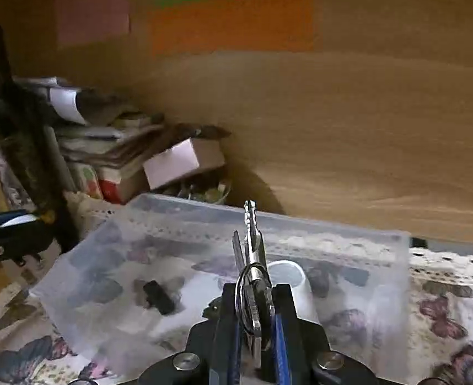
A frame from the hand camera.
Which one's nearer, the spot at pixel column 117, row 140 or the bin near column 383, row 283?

The bin near column 383, row 283

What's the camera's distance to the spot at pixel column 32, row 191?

13.1 inches

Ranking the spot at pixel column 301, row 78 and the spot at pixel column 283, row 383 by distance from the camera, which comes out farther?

The spot at pixel column 301, row 78

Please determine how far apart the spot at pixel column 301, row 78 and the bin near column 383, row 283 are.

9.0 inches

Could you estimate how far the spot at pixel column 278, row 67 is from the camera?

14.0 inches

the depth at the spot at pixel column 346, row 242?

12.2 inches

